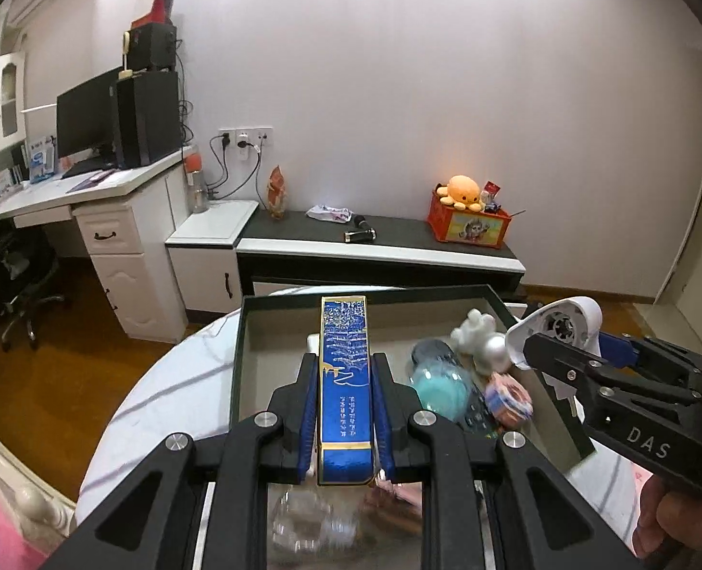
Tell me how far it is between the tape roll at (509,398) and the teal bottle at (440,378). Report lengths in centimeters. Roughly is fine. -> Straight line: 7 cm.
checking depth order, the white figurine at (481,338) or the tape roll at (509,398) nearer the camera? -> It looks like the tape roll is nearer.
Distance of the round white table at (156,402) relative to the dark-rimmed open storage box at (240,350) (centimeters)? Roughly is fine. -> The distance is about 11 cm.
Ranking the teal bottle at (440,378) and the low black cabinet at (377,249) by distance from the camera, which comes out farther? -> That would be the low black cabinet.
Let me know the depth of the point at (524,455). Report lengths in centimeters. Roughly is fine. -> It's 6 cm away.
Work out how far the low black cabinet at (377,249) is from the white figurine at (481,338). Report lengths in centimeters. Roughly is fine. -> It comes to 84 cm.
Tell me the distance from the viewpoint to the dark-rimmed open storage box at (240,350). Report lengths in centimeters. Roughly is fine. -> Looks like 23 cm.
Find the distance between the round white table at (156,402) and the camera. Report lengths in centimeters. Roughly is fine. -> I'd say 22 cm.
